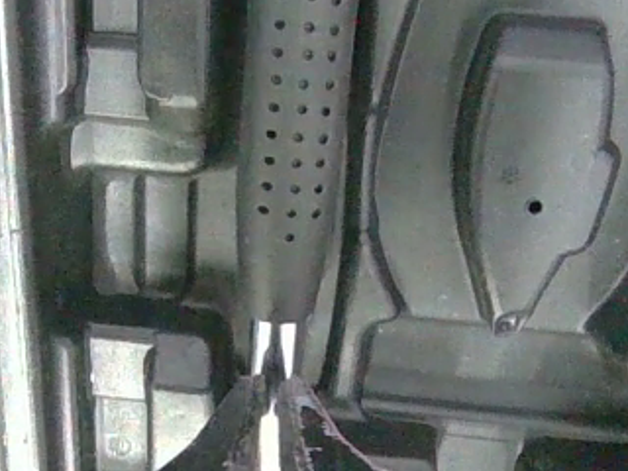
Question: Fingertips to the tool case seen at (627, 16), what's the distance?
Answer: around 0.093 meters

